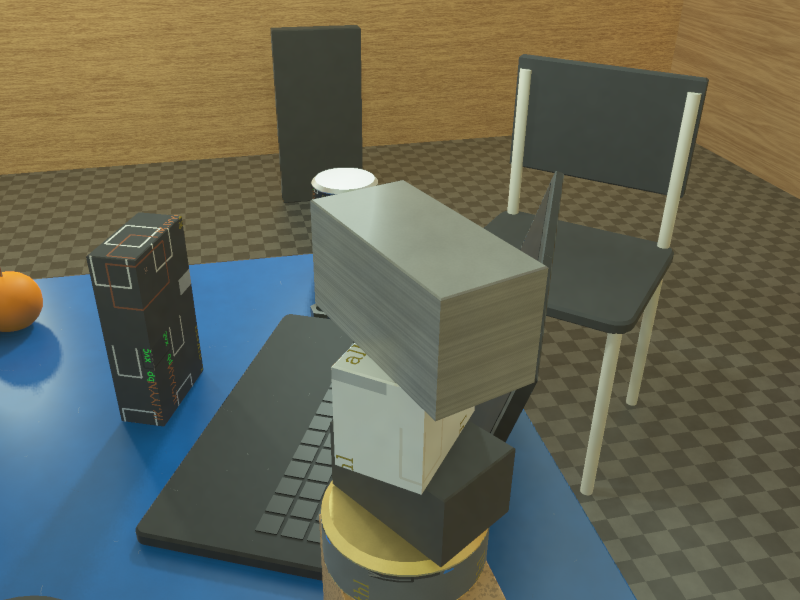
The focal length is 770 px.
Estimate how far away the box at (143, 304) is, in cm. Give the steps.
True size ~ 17.4 cm
Endpoints: (131, 218), (160, 425)
Size in the image = sqrt((160 - 131)**2 + (425 - 218)**2) = 209 px
Distance from the camera = focal length * true size / size in the image = 770 * 17.4 / 209 = 64.1 cm
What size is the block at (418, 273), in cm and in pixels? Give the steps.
True size ~ 11.6 cm
Endpoints: (337, 194), (531, 383)
Size in the image = sqrt((531 - 337)**2 + (383 - 194)**2) = 271 px
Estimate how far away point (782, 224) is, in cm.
303.4
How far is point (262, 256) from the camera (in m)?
2.738
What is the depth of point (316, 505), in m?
0.555
